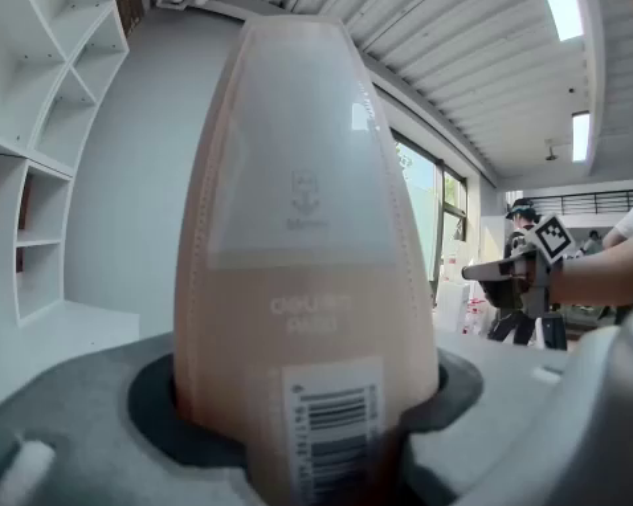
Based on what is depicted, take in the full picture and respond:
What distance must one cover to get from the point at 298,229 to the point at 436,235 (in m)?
3.08

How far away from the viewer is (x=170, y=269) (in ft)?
3.16

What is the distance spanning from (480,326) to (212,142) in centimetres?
310.1

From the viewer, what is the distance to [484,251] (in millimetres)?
2710

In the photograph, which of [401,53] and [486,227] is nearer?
[401,53]

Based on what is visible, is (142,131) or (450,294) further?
(450,294)

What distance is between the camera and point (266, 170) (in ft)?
0.21

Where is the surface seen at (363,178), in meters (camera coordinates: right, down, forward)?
(0.017, -0.027, 0.068)

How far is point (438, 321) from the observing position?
201.3cm

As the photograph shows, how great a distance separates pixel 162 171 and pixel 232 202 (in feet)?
4.01

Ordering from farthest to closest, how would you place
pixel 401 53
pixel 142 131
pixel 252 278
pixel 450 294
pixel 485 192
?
1. pixel 485 192
2. pixel 450 294
3. pixel 401 53
4. pixel 142 131
5. pixel 252 278

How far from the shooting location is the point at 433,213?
8.453ft

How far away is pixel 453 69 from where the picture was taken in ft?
4.04

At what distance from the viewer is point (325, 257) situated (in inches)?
2.44

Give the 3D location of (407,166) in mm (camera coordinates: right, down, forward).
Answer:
(1185, -1098, 2302)

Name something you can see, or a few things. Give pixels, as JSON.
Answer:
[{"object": "box", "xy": [303, 247]}]

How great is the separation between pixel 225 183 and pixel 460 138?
3261mm

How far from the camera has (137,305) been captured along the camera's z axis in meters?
0.89
